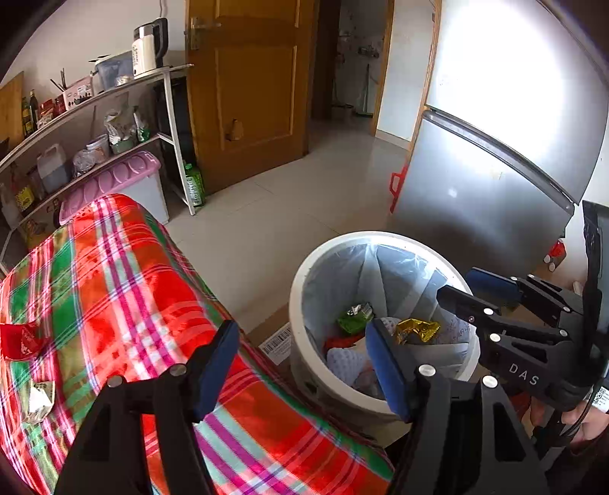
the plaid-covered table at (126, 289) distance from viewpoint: 0.18 m
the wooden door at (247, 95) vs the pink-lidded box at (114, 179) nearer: the pink-lidded box
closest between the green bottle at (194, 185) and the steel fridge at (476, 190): the steel fridge
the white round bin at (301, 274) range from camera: 0.26 m
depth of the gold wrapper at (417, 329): 0.31 m
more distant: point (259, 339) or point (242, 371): point (259, 339)
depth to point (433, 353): 0.28 m
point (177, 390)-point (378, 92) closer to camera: point (177, 390)
